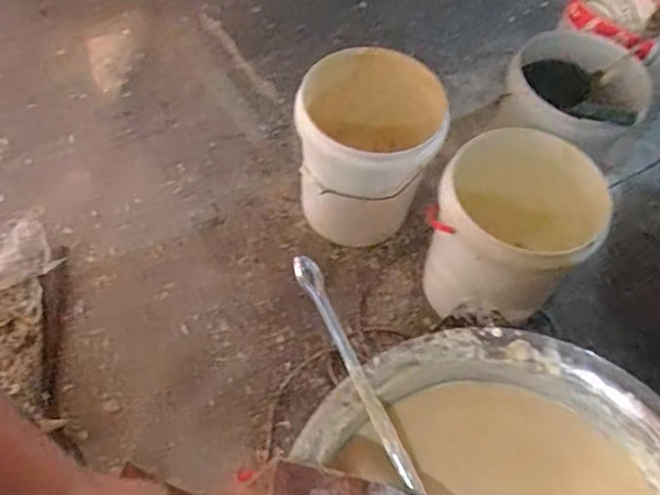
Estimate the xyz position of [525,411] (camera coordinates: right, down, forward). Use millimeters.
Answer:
(235, 196, 736)

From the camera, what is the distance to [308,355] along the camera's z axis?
52.18 inches

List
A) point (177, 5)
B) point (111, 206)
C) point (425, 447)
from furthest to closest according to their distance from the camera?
point (177, 5), point (111, 206), point (425, 447)

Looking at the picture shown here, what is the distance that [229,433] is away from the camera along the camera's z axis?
1.272 meters

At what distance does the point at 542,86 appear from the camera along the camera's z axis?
128.9 centimetres

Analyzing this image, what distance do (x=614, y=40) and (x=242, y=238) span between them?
899 mm

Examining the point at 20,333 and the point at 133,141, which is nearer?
the point at 20,333

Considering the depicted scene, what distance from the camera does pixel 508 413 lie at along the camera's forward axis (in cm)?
74.3

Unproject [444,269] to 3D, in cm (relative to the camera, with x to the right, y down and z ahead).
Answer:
(26.2, 5.0, 140.2)

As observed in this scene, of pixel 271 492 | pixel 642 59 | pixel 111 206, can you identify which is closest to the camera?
pixel 271 492

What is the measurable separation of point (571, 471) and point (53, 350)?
1.049 m

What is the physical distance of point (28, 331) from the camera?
1296 millimetres

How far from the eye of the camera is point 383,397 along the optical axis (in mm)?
622

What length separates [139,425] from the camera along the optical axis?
1.265 m

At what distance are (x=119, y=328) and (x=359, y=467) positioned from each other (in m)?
0.887

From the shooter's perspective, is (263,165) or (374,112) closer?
(374,112)

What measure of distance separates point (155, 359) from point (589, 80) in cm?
108.4

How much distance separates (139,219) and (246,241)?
0.255m

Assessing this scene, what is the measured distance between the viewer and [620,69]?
122.2cm

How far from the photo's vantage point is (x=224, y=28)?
1593 millimetres

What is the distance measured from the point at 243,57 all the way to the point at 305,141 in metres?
0.537

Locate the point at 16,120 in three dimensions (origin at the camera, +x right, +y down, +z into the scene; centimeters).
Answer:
(-77.4, -31.2, 151.3)

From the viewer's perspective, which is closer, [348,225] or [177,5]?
[348,225]
